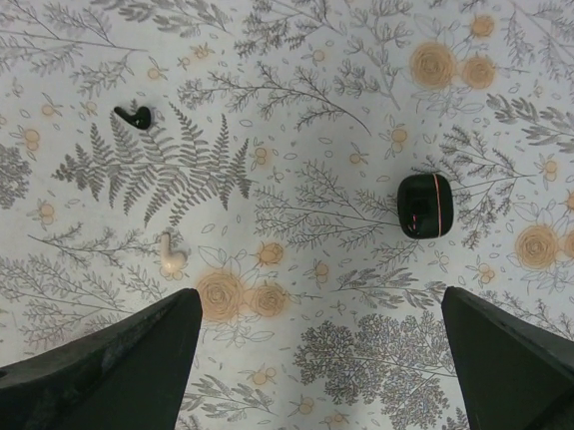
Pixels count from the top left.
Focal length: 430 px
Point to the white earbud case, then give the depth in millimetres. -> not in frame
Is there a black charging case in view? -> yes
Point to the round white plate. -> not in this picture
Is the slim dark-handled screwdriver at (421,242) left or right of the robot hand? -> not visible
